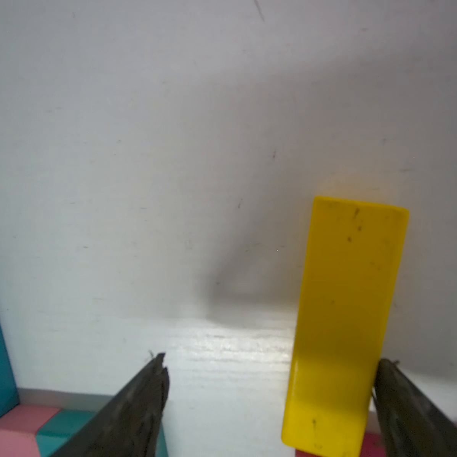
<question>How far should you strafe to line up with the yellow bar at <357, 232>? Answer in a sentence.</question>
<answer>Measured left/right from the fingertips, the yellow bar sits 27 mm to the right.</answer>
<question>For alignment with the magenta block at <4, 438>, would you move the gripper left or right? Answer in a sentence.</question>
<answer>Relative to the gripper, the magenta block at <4, 438> is on the left.</answer>
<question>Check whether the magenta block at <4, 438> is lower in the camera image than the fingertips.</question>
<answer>Yes.</answer>
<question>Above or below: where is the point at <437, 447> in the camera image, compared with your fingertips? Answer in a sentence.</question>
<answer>The point at <437, 447> appears below the fingertips in the camera image.</answer>
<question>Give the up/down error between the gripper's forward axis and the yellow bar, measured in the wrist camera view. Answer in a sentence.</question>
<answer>In the gripper frame, the vertical correction needed to align with the yellow bar is 49 mm up.</answer>
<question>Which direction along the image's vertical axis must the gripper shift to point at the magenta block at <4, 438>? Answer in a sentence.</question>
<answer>To point straight at the magenta block at <4, 438>, the robot's hand shifts in its camera picture down.</answer>
